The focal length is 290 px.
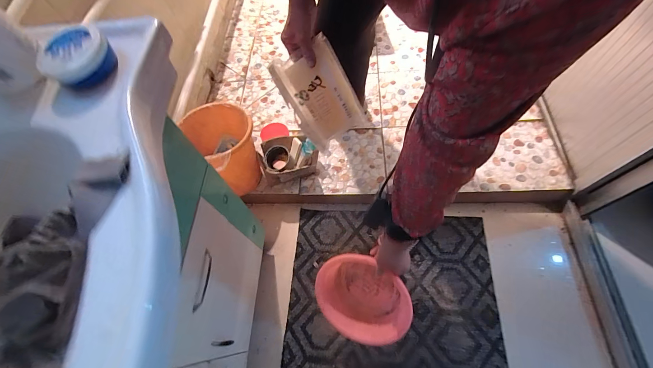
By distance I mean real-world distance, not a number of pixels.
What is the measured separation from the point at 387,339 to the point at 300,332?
291 mm

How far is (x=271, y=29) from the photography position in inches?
58.35

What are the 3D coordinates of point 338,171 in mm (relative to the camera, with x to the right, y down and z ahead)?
(46, -47, 1058)

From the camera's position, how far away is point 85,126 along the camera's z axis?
302 mm

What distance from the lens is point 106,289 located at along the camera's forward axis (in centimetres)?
22.0

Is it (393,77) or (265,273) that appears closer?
(265,273)

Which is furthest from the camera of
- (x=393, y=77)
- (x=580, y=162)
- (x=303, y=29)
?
(x=393, y=77)

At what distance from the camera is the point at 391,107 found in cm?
118.4

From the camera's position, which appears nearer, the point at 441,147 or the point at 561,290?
the point at 441,147

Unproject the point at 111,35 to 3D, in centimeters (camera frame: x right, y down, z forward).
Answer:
(-24.7, -17.1, 32.9)

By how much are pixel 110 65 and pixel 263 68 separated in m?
1.100

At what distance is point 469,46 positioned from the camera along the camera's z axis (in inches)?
8.78

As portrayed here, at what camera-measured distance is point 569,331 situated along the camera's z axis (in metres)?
0.869

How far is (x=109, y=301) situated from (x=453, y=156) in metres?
0.355

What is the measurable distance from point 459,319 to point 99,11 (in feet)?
4.308

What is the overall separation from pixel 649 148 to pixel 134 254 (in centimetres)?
110.2

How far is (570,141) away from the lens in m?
0.976

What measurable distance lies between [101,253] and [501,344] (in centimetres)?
102.0

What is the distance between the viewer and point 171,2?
1.047 m

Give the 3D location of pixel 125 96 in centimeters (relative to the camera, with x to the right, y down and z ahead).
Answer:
(-21.2, -9.2, 30.3)

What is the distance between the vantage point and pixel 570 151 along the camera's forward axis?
0.977m

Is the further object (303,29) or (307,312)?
(307,312)

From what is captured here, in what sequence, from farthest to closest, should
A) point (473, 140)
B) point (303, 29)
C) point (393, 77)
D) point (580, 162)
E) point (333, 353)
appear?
point (393, 77), point (580, 162), point (333, 353), point (303, 29), point (473, 140)
